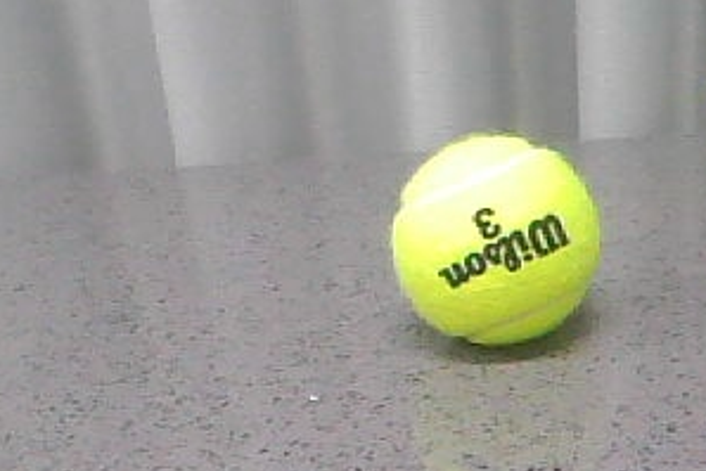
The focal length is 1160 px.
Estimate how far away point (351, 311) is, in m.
0.42
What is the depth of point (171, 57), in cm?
62.4
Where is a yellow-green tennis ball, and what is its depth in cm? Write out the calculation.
Position in the image: (496, 226)
Edge pixels: (495, 136), (495, 344)
Size in the image = 344 − 136 = 208 px
True size ≈ 6.4 cm
Distance from the camera = focal length × true size / size in the image = 1160 × 6.4 / 208 = 35.7 cm
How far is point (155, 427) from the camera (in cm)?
34.6
